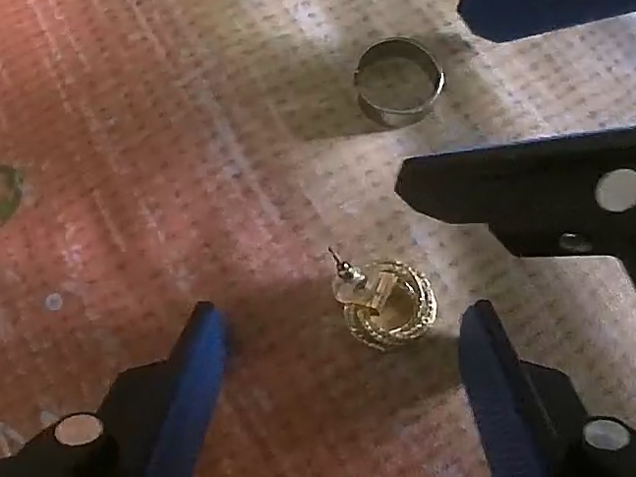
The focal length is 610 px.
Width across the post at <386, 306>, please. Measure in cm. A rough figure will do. 2 cm.
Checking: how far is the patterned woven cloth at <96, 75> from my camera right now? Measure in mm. 139 mm.
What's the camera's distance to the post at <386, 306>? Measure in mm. 123 mm.
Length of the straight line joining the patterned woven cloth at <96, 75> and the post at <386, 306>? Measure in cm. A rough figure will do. 9 cm.
